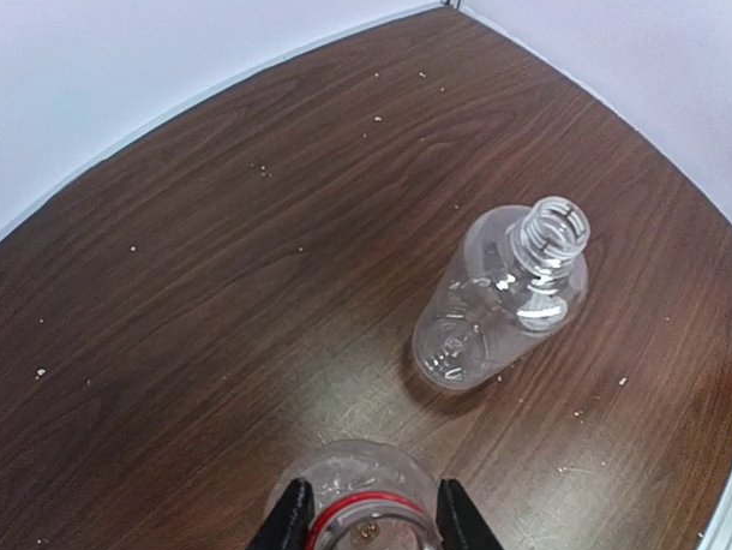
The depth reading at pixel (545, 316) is 17.0 centimetres.
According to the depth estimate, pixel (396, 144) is 39.9 centimetres from the camera.
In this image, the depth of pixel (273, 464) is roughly 25.3 centimetres.
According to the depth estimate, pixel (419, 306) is 31.8 centimetres from the camera.
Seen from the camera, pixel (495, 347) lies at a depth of 20.1 centimetres.
